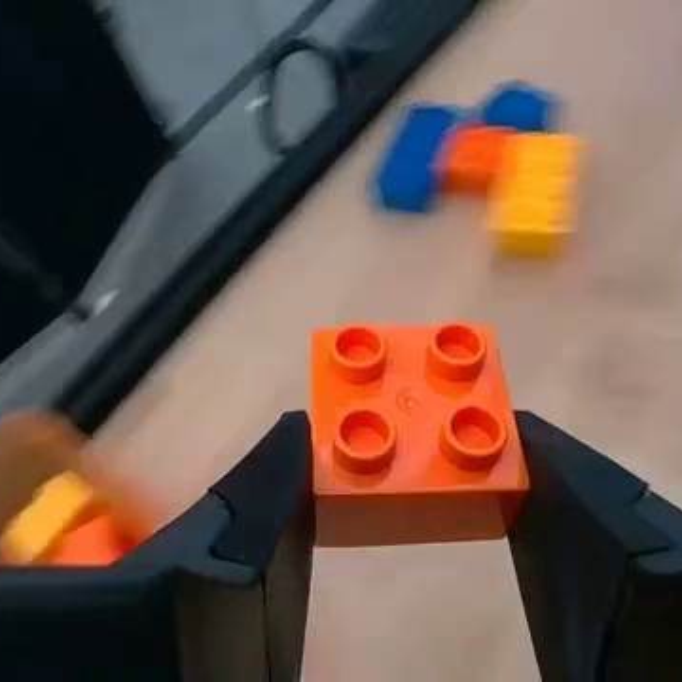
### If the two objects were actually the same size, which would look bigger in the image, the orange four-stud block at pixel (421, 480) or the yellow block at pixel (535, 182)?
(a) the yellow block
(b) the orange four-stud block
(b)

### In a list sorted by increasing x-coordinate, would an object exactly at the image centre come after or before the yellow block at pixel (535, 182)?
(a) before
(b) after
(a)

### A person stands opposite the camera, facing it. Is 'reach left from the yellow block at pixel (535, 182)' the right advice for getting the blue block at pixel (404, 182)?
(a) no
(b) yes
(a)

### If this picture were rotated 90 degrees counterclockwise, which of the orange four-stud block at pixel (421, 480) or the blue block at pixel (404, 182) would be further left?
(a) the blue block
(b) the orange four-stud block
(a)

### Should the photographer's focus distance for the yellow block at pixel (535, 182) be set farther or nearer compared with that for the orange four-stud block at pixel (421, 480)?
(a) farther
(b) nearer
(a)

